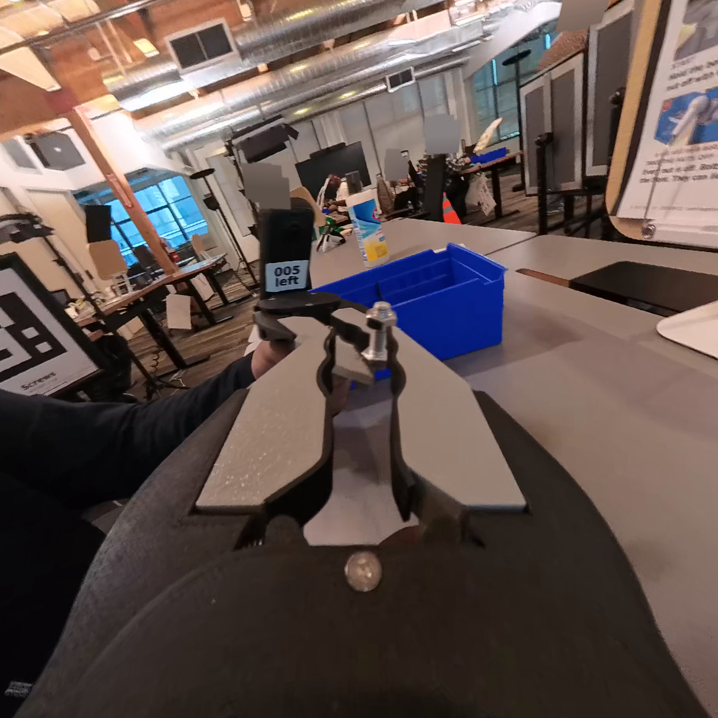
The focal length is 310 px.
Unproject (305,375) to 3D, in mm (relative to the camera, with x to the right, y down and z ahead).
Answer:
(-17, 5, 101)

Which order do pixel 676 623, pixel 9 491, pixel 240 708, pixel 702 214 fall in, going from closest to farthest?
pixel 240 708
pixel 676 623
pixel 702 214
pixel 9 491

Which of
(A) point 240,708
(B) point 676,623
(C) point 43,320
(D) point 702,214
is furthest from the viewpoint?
(C) point 43,320

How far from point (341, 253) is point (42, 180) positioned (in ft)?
18.11

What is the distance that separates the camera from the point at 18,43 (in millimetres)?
2832

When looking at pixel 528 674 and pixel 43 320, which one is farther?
pixel 43 320

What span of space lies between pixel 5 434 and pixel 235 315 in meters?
4.29

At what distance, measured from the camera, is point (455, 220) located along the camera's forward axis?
3266 millimetres

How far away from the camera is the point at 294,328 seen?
22.2 centimetres

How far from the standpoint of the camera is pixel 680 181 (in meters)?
0.25

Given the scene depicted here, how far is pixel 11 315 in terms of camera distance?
2.161ft

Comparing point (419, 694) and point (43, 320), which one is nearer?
point (419, 694)

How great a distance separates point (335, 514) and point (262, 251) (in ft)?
0.78

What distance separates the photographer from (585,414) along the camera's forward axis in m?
0.28

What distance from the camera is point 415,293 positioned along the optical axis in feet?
1.84

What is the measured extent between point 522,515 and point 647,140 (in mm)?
385

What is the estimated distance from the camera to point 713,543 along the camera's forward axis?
0.579 ft

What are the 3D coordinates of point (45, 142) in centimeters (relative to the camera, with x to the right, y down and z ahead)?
(-428.9, -298.1, 425.8)

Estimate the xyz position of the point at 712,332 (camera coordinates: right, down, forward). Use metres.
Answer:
(0.352, -0.027, 0.305)

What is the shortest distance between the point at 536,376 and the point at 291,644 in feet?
1.18

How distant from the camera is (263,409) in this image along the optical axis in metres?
0.09

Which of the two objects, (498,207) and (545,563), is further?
(498,207)

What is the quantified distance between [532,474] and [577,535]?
0.01 m
